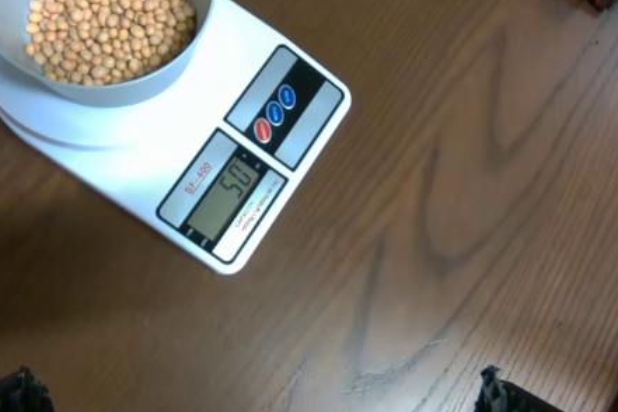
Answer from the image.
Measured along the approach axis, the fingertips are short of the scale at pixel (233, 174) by 0.202m.
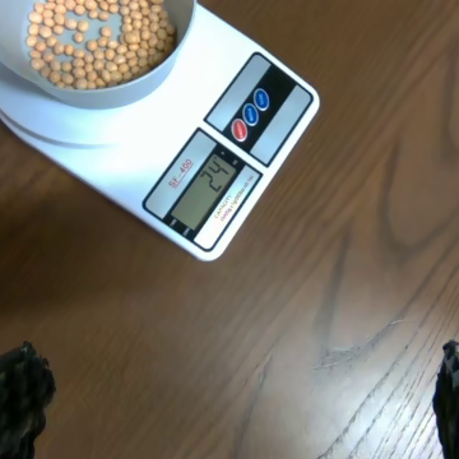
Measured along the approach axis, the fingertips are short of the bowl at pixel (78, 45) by 0.205m.
